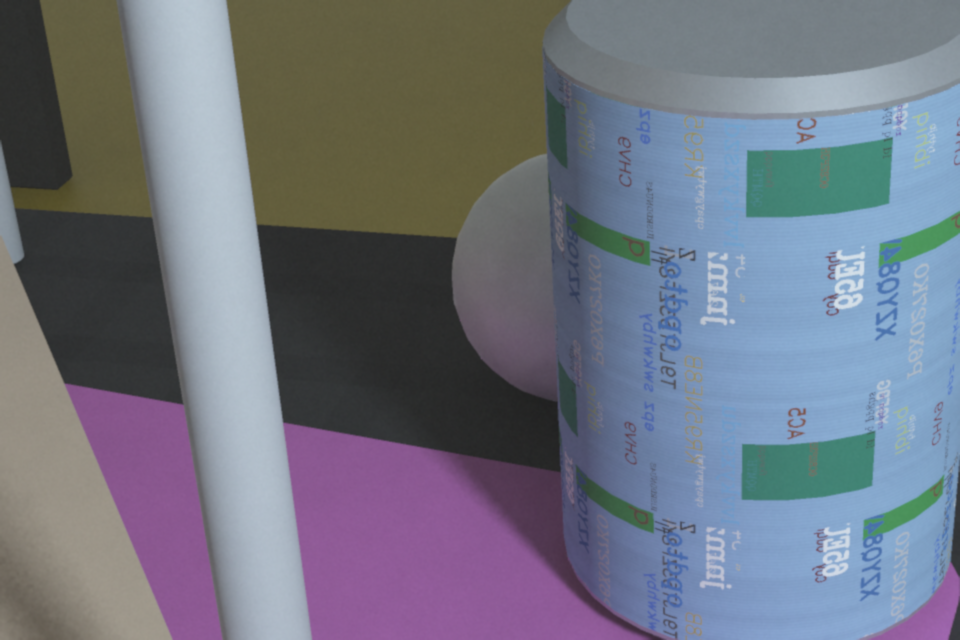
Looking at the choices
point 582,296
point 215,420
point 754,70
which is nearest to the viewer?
point 215,420

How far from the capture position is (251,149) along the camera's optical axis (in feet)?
7.33

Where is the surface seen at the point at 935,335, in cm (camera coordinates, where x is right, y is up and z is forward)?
(7.5, -0.3, 28.0)

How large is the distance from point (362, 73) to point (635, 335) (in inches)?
87.44

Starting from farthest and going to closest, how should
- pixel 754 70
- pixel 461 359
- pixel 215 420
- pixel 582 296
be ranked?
pixel 461 359 → pixel 582 296 → pixel 754 70 → pixel 215 420

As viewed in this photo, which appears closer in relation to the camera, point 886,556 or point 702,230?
point 702,230

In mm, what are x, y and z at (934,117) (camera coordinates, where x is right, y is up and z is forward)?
(69, 31, 259)

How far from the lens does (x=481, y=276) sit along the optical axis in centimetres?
36.4

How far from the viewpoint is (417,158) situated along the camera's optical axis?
2173 mm

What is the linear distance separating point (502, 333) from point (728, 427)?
0.09 m

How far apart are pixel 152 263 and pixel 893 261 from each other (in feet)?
0.83

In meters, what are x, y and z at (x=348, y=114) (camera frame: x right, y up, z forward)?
(-0.179, 0.280, 2.323)

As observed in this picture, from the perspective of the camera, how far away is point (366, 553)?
1.118 feet

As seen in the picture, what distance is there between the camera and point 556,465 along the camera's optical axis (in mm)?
367

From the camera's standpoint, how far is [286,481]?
0.20m

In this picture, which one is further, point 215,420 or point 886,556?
point 886,556

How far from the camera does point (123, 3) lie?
0.17 metres

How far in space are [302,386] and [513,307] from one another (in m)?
0.07

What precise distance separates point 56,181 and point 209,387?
2028mm

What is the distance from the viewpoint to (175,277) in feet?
0.59

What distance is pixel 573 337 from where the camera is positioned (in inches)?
11.64

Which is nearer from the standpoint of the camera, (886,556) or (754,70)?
(754,70)

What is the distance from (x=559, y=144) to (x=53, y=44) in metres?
2.51
